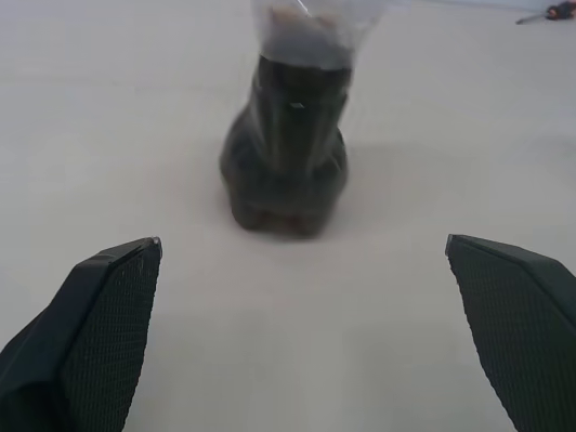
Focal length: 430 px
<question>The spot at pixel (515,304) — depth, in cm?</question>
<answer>7.8</answer>
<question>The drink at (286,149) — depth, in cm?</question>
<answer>15.7</answer>
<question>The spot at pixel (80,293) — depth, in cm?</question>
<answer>6.7</answer>
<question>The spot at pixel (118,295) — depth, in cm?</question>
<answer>7.5</answer>
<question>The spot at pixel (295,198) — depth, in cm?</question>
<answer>17.0</answer>
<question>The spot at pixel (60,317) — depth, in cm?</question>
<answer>6.3</answer>
